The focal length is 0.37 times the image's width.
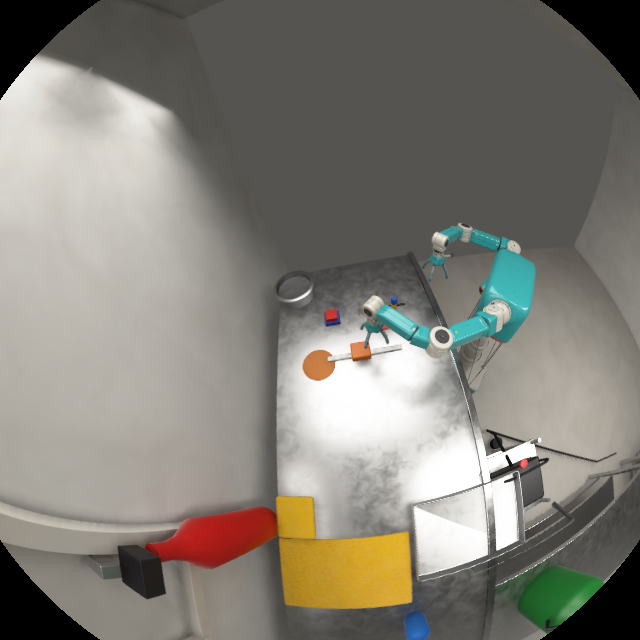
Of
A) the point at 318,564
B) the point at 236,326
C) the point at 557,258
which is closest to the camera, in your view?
the point at 318,564

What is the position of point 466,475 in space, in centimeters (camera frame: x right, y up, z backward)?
(65.2, -69.2, -73.5)

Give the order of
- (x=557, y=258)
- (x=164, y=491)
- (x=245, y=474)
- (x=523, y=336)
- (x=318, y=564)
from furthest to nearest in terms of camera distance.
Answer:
(x=557, y=258)
(x=523, y=336)
(x=245, y=474)
(x=318, y=564)
(x=164, y=491)

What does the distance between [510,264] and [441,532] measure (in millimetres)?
1279

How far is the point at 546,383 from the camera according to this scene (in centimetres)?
149.3

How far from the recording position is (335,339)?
1.305 meters

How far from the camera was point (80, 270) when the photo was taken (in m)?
0.380

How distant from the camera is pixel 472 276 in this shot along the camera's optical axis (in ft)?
7.990

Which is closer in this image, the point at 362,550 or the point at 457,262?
the point at 362,550

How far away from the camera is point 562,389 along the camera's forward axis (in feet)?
4.539

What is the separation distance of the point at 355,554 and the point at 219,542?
0.600m

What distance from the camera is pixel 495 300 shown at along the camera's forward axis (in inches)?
32.06

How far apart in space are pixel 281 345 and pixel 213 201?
0.965 metres

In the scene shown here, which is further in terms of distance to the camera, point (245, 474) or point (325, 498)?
point (245, 474)

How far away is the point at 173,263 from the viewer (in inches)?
31.87

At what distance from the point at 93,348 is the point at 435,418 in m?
1.311

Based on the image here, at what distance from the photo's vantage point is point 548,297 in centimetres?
197.6

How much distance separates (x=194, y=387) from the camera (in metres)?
0.827

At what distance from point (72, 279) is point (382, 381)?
1278 millimetres

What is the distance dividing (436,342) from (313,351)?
704mm

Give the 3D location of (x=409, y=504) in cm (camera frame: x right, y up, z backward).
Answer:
(38.5, -79.3, -73.4)

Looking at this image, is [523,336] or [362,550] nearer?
[362,550]

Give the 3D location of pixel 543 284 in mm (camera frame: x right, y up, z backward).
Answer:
(2998, 476, -2095)
